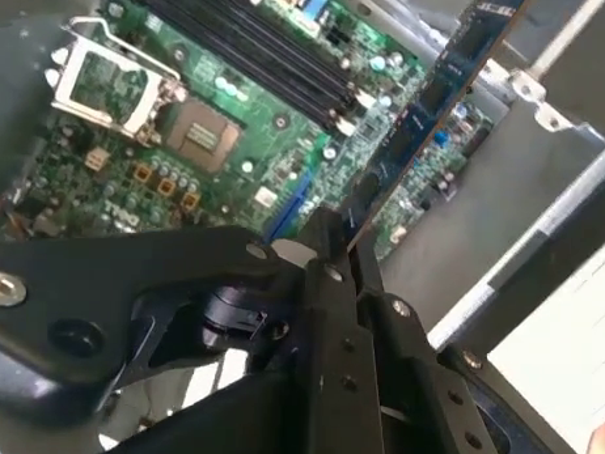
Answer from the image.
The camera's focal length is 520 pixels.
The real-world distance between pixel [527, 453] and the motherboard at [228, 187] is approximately 303mm.
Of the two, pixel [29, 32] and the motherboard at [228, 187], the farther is the motherboard at [228, 187].
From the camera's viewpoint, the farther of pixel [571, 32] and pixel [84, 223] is pixel [84, 223].
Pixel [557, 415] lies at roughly 480mm from the camera.
